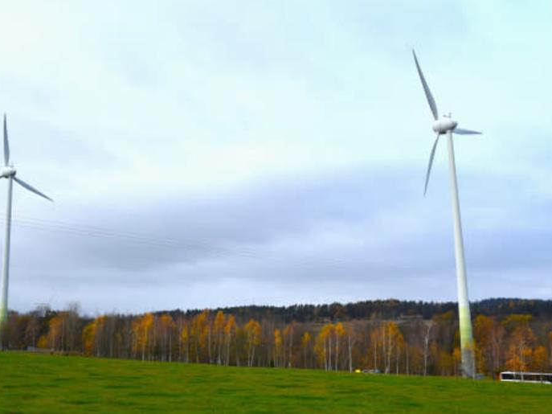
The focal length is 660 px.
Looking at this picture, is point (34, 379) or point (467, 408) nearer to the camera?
point (467, 408)

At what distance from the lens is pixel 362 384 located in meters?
36.5

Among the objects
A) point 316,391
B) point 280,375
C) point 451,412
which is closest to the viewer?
point 451,412

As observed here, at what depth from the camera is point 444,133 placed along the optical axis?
71723 millimetres

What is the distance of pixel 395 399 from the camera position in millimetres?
30174

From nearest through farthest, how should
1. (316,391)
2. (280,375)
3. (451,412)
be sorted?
(451,412)
(316,391)
(280,375)

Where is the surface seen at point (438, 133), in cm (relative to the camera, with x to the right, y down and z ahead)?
(1765, -804, 7178)

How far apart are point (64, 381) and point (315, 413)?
14.3 metres

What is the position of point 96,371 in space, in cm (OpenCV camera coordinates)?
(-1045, 956, 3813)

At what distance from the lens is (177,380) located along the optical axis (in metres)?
34.9

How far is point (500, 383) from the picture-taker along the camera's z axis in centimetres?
4024

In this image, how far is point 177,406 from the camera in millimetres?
24954

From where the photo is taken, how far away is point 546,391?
35627 mm

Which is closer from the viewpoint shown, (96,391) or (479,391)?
(96,391)

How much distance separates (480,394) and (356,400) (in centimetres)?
834

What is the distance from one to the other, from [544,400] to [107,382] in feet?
69.3

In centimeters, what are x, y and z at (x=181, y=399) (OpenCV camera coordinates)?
(-388, 788, 2689)

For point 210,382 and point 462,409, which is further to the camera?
point 210,382

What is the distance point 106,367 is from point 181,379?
8391mm

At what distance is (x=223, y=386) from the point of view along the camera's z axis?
32792 mm

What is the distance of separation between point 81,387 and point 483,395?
19.5m

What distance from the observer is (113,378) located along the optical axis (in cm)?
3471

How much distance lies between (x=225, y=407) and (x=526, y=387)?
21.0 m
